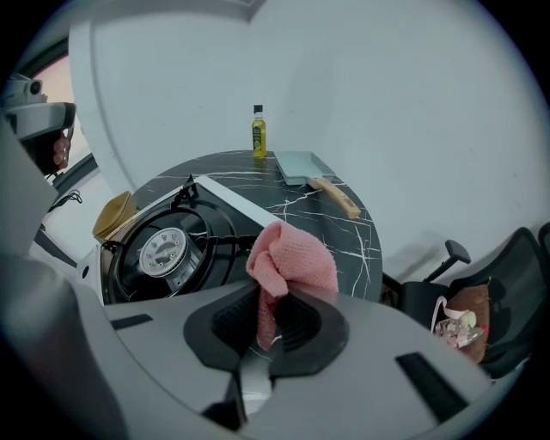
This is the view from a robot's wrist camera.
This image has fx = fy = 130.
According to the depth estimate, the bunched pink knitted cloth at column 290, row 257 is 4 inches from the camera.
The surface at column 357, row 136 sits 19 inches from the camera.
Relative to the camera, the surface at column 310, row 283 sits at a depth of 4 inches.
